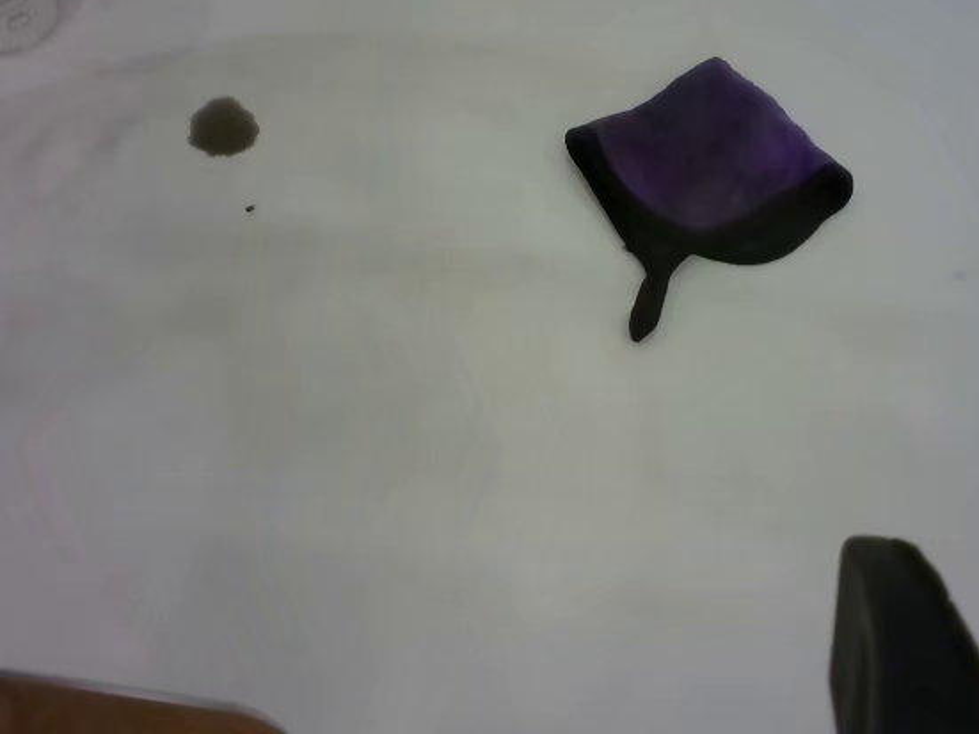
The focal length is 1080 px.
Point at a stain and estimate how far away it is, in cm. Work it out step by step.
Location: (222, 128)
Edges: (191, 127), (258, 127)
Span in the image = 258 - 191 = 67 px
True span ≈ 3.6 cm
Depth = focal length * true span / span in the image = 1080 * 3.6 / 67 = 58.0 cm
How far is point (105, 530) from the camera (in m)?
0.48
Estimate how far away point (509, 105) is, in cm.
61.1
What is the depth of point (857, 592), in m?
0.11
